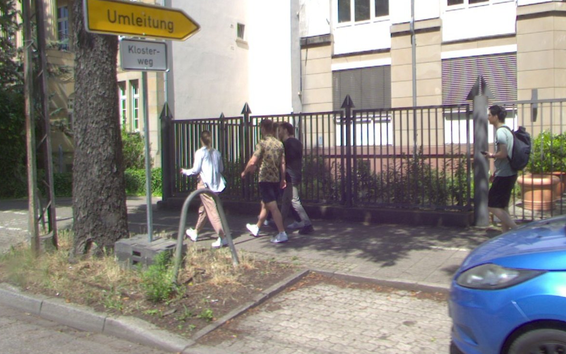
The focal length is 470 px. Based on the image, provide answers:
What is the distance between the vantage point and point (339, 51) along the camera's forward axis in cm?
1553

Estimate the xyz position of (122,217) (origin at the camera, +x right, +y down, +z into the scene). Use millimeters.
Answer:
(-1960, 477, 6224)

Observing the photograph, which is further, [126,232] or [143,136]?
[143,136]

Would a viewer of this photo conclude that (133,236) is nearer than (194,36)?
No

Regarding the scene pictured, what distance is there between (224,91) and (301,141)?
16752mm

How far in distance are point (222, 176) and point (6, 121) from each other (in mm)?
11162

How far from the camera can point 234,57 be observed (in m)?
24.3

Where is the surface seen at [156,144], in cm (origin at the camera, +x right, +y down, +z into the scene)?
(-524, -136, 2083)

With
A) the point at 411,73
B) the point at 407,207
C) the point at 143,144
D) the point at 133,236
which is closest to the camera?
the point at 133,236

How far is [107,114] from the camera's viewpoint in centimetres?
597

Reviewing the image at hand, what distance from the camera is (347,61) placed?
1516 centimetres

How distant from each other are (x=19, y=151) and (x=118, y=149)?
11509 mm

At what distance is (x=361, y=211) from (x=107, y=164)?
4.35 m

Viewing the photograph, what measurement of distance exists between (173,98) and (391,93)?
35.3 ft

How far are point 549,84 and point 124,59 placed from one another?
10.9m

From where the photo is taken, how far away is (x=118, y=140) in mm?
6068

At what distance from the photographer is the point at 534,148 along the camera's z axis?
18.2 feet

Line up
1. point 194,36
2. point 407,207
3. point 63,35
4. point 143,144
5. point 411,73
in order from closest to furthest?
point 194,36, point 407,207, point 411,73, point 143,144, point 63,35

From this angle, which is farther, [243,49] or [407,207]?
[243,49]

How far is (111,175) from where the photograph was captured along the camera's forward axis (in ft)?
20.2

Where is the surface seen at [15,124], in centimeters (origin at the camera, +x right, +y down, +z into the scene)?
(-809, -160, 1567)

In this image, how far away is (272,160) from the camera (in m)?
7.09

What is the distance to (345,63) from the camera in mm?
15227
